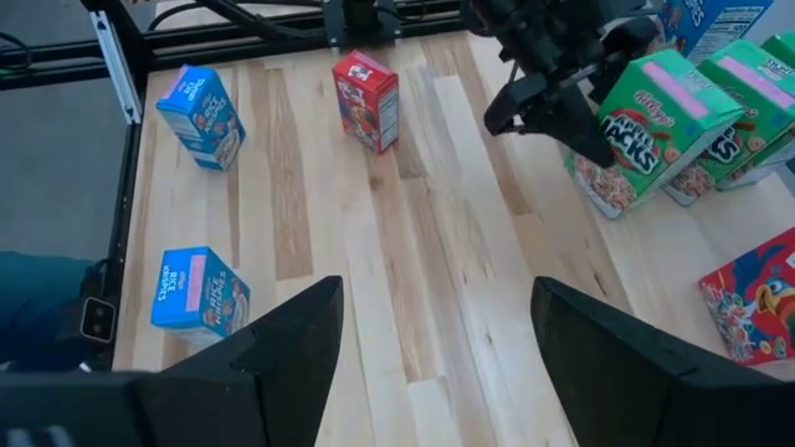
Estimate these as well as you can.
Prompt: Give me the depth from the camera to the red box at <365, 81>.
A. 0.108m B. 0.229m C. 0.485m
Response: C.

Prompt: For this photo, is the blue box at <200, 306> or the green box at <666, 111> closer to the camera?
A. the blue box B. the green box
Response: B.

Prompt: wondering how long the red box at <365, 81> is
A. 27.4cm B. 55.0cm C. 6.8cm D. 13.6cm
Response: D.

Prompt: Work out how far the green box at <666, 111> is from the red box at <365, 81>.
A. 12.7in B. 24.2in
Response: A.

